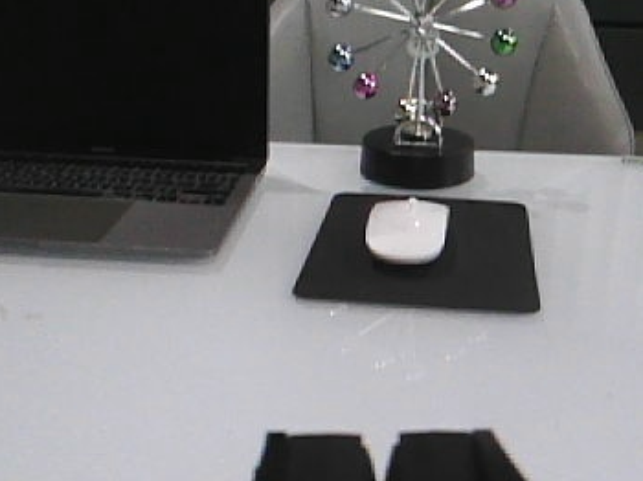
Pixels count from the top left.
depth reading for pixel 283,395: 19.1 inches
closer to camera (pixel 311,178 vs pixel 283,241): pixel 283,241
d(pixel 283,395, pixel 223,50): 16.3 inches
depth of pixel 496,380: 19.6 inches
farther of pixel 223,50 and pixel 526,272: pixel 223,50
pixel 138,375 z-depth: 19.9 inches
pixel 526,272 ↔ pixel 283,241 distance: 7.1 inches
